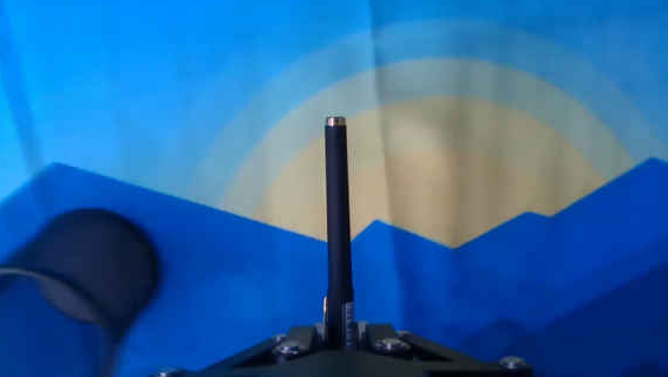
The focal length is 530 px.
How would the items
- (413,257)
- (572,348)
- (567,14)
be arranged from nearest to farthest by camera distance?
(567,14), (413,257), (572,348)

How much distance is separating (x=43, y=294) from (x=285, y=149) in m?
0.19

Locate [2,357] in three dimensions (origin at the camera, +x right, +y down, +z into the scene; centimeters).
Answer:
(-18.6, 9.5, 30.7)

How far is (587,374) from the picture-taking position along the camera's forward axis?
39.6cm

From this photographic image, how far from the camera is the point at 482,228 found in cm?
36.2

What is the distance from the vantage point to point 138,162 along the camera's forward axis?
34.3cm

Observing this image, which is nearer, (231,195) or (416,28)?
(416,28)

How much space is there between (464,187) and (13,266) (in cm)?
26.0

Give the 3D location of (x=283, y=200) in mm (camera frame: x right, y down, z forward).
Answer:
(-33, 8, 353)

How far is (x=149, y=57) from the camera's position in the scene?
12.84 inches

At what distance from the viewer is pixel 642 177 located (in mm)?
355

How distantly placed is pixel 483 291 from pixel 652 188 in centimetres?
13.3

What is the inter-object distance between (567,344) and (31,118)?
0.39 metres

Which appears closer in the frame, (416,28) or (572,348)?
(416,28)

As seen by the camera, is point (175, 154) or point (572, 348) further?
point (572, 348)

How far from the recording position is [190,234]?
0.36 m

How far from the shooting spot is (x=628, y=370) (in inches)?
15.61

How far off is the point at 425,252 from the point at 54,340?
0.25 meters

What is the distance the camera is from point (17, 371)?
12.13 inches

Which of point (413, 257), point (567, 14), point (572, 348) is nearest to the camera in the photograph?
point (567, 14)

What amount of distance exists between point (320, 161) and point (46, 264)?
0.16 m

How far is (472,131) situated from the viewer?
1.128 ft

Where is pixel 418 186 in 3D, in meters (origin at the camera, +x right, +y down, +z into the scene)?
(0.056, -0.002, 0.353)
